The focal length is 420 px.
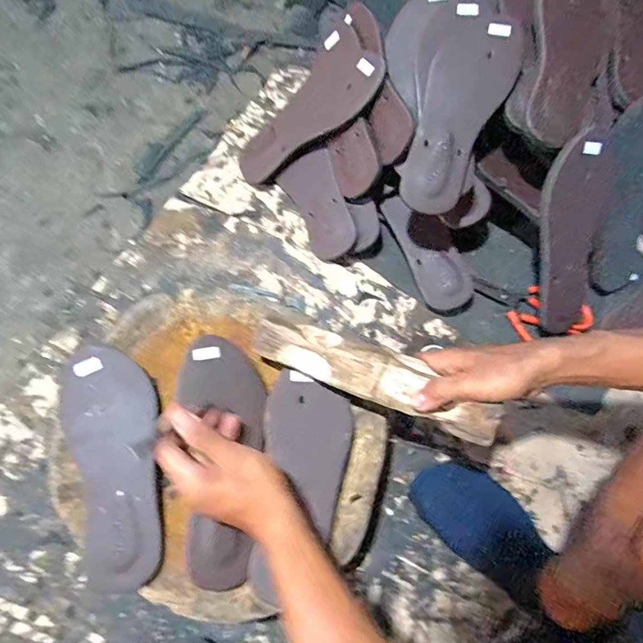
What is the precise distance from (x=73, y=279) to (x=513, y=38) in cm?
65.9

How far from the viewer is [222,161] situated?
667mm

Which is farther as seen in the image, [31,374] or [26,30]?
[26,30]

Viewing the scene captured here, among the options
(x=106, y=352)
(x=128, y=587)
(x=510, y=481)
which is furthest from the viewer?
(x=510, y=481)

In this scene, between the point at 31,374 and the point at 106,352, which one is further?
the point at 31,374

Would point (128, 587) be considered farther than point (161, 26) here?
No

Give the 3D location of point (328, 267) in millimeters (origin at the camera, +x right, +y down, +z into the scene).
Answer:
(10, -78, 604)

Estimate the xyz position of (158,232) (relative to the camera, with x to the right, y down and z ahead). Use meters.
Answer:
(-0.239, -0.131, 0.615)

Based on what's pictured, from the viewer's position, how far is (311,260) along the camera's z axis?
1.990 feet

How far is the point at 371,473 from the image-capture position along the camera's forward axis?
1.528 ft

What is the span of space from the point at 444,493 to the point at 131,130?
2.379 ft

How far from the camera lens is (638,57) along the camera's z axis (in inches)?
27.50

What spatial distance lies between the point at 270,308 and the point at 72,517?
300mm

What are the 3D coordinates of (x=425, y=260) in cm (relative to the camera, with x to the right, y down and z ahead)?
(14.6, -8.6, 58.6)

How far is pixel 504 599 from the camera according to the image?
19.13 inches

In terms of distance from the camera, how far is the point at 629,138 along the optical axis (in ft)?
1.820

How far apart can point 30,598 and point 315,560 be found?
371 mm

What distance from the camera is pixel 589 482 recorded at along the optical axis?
0.533m

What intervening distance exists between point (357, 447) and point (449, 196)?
31.7 centimetres

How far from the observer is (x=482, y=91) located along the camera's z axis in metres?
0.611

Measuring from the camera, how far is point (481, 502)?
1.714ft

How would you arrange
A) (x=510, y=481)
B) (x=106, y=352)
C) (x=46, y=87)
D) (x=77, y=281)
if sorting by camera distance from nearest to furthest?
(x=106, y=352) → (x=510, y=481) → (x=77, y=281) → (x=46, y=87)

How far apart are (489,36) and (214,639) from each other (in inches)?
30.64
